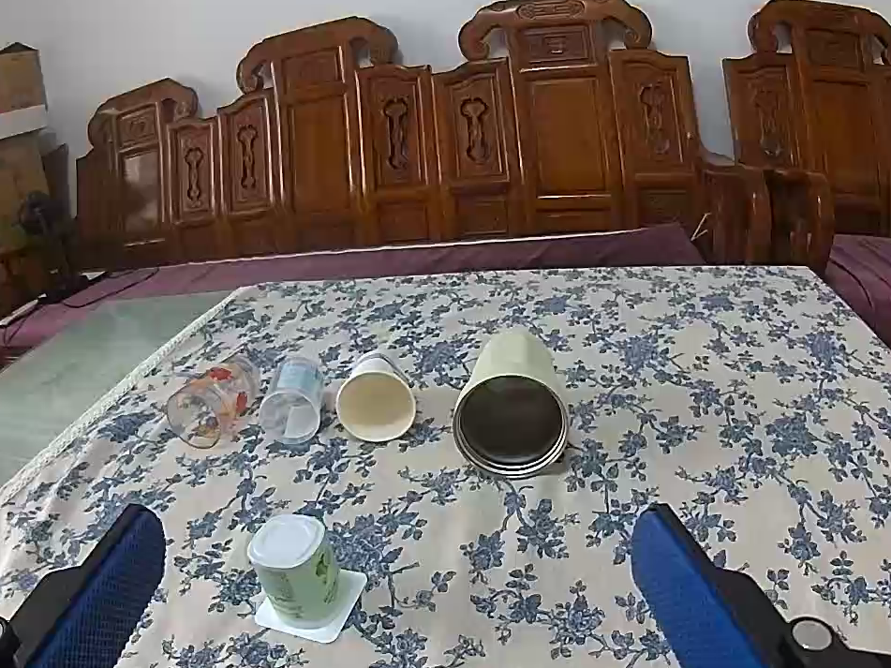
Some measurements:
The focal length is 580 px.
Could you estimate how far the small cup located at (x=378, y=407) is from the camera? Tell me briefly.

Estimated at 0.526 m.

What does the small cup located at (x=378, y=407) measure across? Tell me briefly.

roughly 0.075 m

